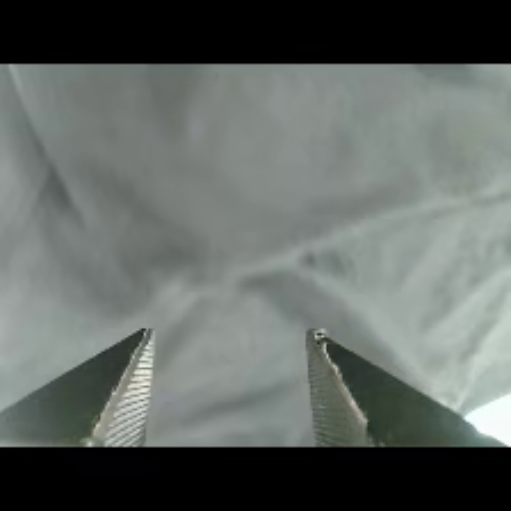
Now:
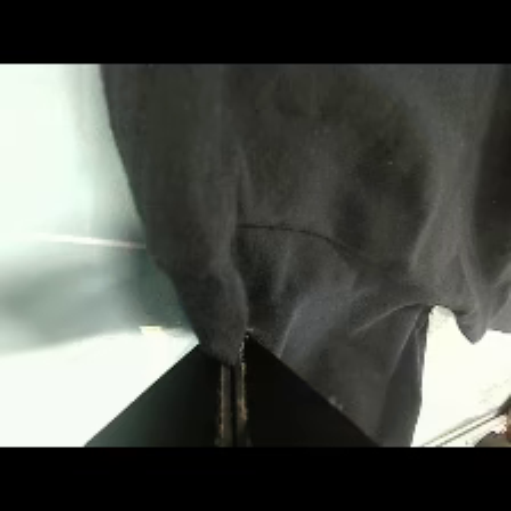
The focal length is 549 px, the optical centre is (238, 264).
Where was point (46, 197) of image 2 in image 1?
out of view
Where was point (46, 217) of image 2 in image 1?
out of view
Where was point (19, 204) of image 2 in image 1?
out of view
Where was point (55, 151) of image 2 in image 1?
out of view
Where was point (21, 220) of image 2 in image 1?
out of view
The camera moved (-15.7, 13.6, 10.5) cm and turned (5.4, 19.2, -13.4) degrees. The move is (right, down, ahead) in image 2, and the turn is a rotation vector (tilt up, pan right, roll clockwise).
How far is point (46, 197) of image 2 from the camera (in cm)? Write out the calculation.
Same point in image 1: out of view, so can't triangulate
Depth ≈ 10.9 cm
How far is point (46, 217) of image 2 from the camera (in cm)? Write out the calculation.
Same point in image 1: out of view, so can't triangulate
Depth ≈ 11.2 cm
